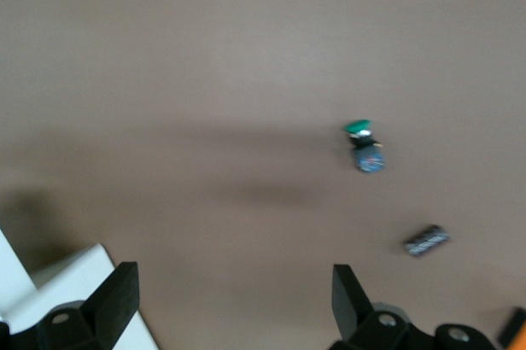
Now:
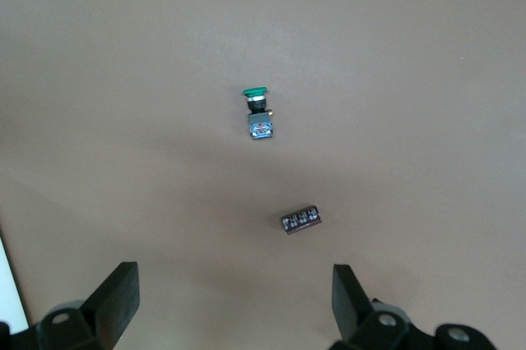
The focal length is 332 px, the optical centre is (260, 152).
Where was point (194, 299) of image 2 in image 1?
[329, 335]
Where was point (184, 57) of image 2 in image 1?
[277, 107]
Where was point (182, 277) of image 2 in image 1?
[313, 316]
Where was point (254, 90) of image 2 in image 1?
[356, 126]
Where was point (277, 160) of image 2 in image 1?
[390, 187]
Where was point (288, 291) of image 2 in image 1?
[422, 312]
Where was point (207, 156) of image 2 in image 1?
[317, 197]
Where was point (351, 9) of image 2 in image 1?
[439, 20]
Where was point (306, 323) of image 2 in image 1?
hidden
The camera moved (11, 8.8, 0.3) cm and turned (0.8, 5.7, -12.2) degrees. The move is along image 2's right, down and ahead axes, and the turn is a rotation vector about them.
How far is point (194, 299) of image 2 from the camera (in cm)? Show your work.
In image 1: (329, 335)
Lens distortion: small
Without the rotation = (329, 335) rotated by (-0.8, -5.7, 12.2) degrees = (255, 346)
Parallax in x = 255 - 194 = 61 px
Pixels from centre = 255 - 260 = -5 px
Depth = (focal length × move right - pixels from centre × move ahead) / parallax = (332 × 11 - (-5) × 0.3) / 61 = (3652 - (-1.5)) / 61 = 3653.5 / 61 = 59.9 cm
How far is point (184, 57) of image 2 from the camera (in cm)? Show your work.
In image 1: (277, 107)
Lens distortion: small
Without the rotation = (277, 107) rotated by (-0.8, -5.7, 12.2) degrees = (253, 113)
Parallax in x = 253 - 184 = 69 px
Pixels from centre = 253 - 260 = -7 px
Depth = (focal length × move right - pixels from centre × move ahead) / parallax = (332 × 11 - (-7) × 0.3) / 69 = (3652 - (-2.1)) / 69 = 3654.1 / 69 = 53.0 cm
